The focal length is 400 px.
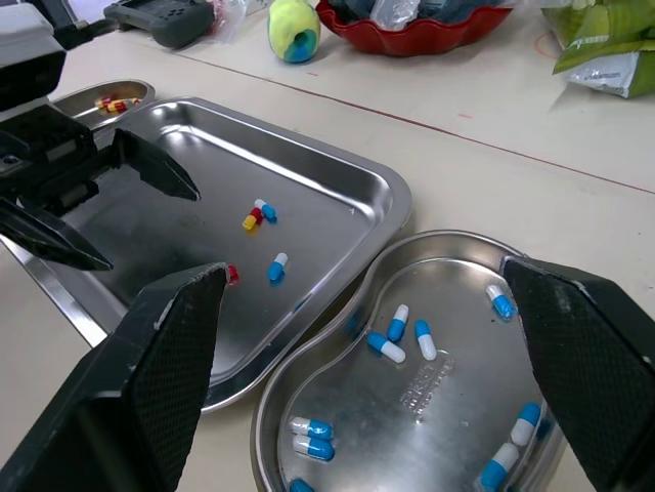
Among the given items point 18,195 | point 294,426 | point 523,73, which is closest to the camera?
point 294,426

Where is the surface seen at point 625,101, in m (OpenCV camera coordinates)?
(0.252, -0.122, 0.333)

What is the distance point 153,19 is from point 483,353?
0.597 meters

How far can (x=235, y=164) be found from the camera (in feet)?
1.153

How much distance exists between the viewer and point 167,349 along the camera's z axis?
0.218ft

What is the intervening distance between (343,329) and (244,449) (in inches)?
2.88

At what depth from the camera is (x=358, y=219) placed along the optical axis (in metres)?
0.283

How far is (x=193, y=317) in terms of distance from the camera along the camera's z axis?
7.8 centimetres

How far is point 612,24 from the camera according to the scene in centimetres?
29.3

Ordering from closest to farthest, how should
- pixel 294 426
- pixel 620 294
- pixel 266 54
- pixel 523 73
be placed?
pixel 620 294, pixel 294 426, pixel 523 73, pixel 266 54

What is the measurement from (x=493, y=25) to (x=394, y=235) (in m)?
0.308

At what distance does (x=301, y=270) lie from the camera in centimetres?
25.9

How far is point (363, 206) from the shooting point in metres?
0.288

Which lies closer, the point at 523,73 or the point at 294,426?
the point at 294,426

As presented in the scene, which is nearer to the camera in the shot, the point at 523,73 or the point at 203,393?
the point at 203,393

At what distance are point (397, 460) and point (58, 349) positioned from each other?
0.668ft

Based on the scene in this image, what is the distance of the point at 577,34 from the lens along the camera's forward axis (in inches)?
12.04

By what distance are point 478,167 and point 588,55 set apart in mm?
126

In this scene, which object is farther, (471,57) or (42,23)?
(471,57)

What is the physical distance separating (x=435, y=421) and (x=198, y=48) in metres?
0.559

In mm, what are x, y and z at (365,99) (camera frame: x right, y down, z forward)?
(37, -144, 391)

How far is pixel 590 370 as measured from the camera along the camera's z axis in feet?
0.228

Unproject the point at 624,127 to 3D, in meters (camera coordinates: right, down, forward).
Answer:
(0.234, -0.094, 0.310)
